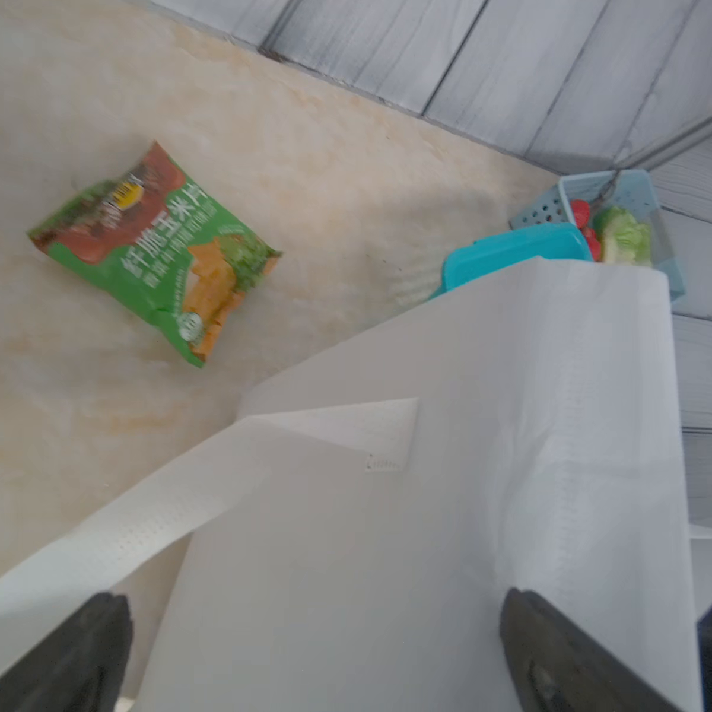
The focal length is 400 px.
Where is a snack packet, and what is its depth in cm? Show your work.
Position in the image: (144, 235)
Edges: (115, 298), (199, 187)
Apparent size = sqrt((199 - 115)^2 + (298 - 187)^2) = 139 px
Actual size: about 10.7 cm
Distance from the camera = focal length * actual size / apparent size = 400 * 10.7 / 139 = 30.8 cm
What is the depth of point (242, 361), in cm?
35.5
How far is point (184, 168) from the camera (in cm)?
36.4
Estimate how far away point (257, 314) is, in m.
0.37
